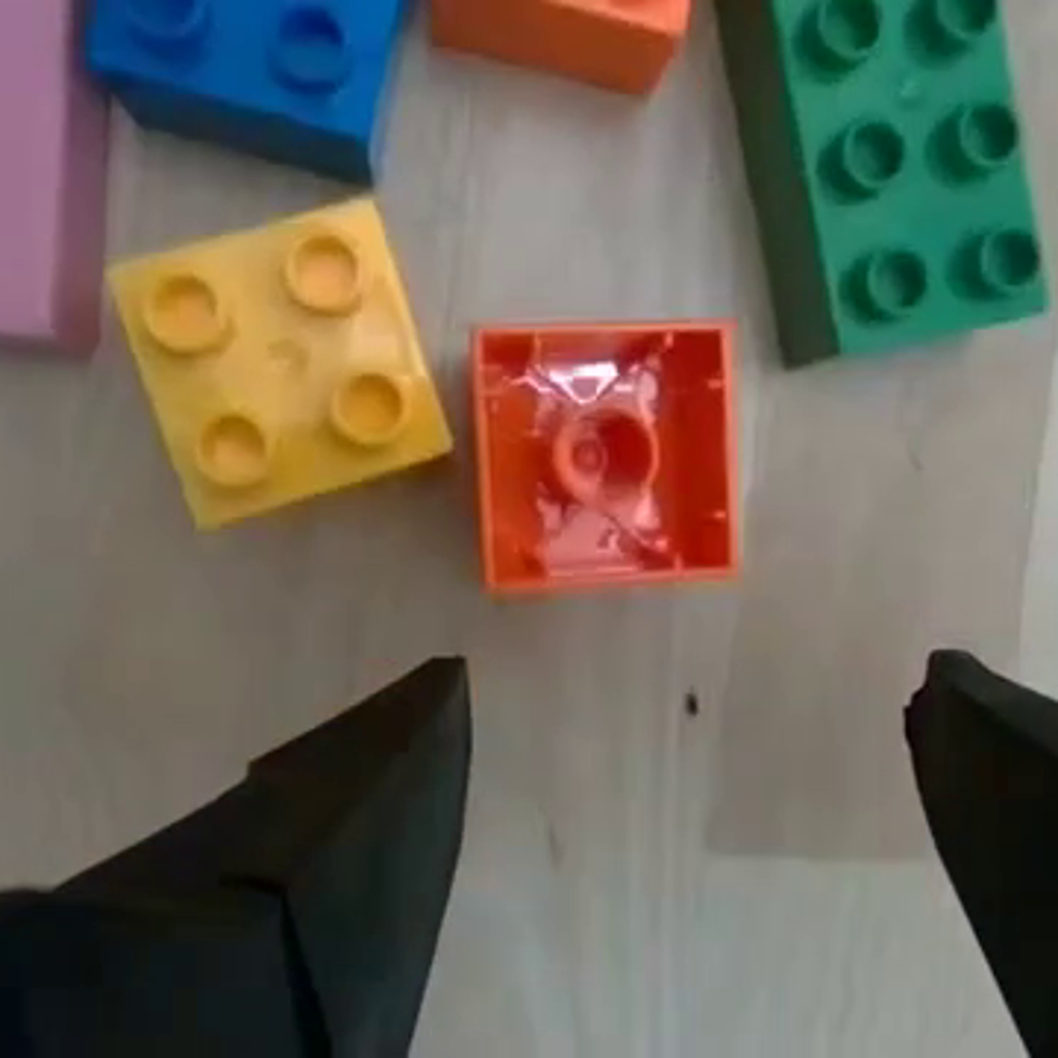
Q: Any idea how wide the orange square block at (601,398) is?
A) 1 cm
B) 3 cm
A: B) 3 cm
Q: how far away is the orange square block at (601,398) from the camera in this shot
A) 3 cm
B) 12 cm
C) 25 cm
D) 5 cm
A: B) 12 cm
